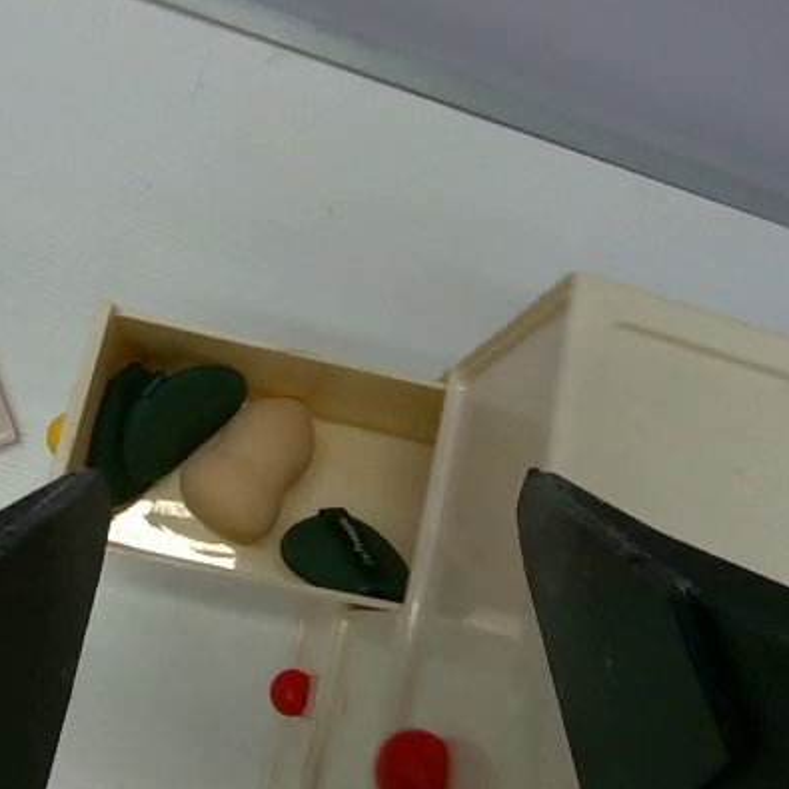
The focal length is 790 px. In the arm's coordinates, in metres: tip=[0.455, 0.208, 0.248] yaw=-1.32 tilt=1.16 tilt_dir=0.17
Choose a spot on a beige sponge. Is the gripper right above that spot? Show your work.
Beige sponge: at (246, 468)
Where the gripper would land: (239, 547)
Gap right in the image ~ -0.001 m
Gap up in the image ~ 0.025 m
Image right, in the arm's axes = (cos(yaw), sin(yaw)) = (cos(-1.32), sin(-1.32)) = (0.248, -0.969)
Image up, in the arm's axes = (-sin(yaw), cos(yaw)) = (0.969, 0.248)
Move = gap right * image right + gap up * image up = -0.001 * (0.248, -0.969) + 0.025 * (0.969, 0.248) = (0.024, 0.007) m
Goal = tip + move = (0.455, 0.208) + (0.024, 0.007) = (0.479, 0.215) m
Distance to move = sqrt(0.024**2 + 0.007**2) = 0.025 m
Lined up (within 0.02 m)? 0.025 >= 0.02, so no
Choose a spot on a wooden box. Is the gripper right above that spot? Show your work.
Wooden box: at (716, 462)
Where the gripper would land: (239, 547)
Gap right in the image ~ 0.092 m
Gap up in the image ~ 0.009 m
Image right, in the arm's axes = (cos(yaw), sin(yaw)) = (cos(-1.32), sin(-1.32)) = (0.248, -0.969)
Image up, in the arm's axes = (-sin(yaw), cos(yaw)) = (0.969, 0.248)
Move = gap right * image right + gap up * image up = 0.092 * (0.248, -0.969) + 0.009 * (0.969, 0.248) = (0.032, -0.087) m
Goal = tip + move = (0.455, 0.208) + (0.032, -0.087) = (0.487, 0.121) m
Distance to move = sqrt(0.032**2 + (-0.087)**2) = 0.093 m
Lined up (within 0.02 m)? 0.093 >= 0.02, so no
